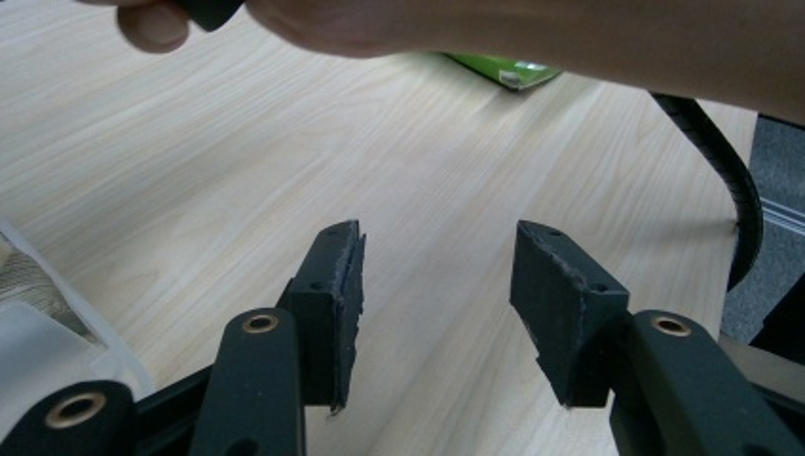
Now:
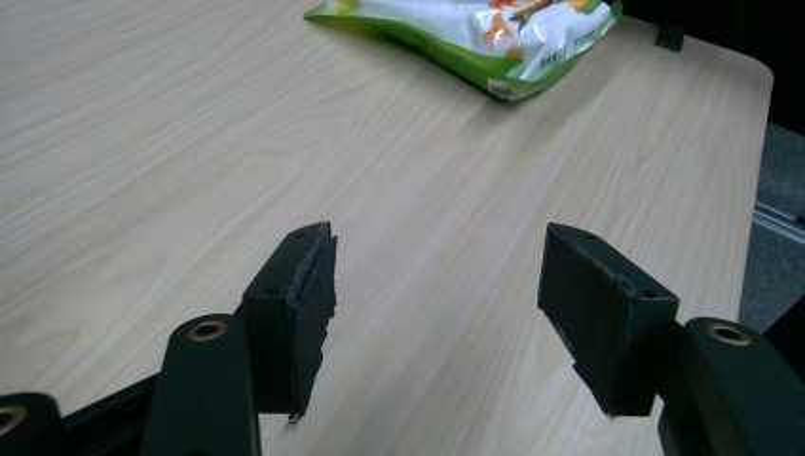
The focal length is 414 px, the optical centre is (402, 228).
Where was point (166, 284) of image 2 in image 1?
[226, 237]
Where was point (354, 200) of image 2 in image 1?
[383, 171]
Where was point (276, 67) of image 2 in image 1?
[310, 64]
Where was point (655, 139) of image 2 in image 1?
[654, 120]
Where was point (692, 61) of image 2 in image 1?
hidden
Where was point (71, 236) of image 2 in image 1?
[145, 201]
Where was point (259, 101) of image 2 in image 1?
[297, 93]
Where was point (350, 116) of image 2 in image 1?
[377, 104]
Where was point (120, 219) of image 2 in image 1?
[185, 187]
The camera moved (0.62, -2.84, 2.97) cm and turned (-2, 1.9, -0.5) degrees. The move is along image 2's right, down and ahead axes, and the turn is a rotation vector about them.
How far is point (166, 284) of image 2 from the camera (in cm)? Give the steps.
Match in image 1: (226, 237)
Lens distortion: small
Without the rotation = (226, 237) rotated by (2, -1.9, 0.5) degrees = (210, 221)
Disparity in y = 221 - 284 = -63 px
Pixels from centre = 221 - 228 = -7 px
Depth = (focal length × move down - pixels from centre × move ahead) / disparity = (414 × (-2.84) - (-7) × 2.97) / (-63) = (-1175.76 - (-20.79)) / (-63) = -1154.97 / (-63) = 18.3 cm
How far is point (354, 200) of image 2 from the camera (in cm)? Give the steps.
Match in image 1: (383, 171)
Lens distortion: small
Without the rotation = (383, 171) rotated by (2, -1.9, 0.5) degrees = (370, 156)
Disparity in y = 156 - 200 = -44 px
Pixels from centre = 156 - 228 = -72 px
Depth = (focal length × move down - pixels from centre × move ahead) / disparity = (414 × (-2.84) - (-72) × 2.97) / (-44) = (-1175.76 - (-213.84)) / (-44) = -961.92 / (-44) = 21.9 cm
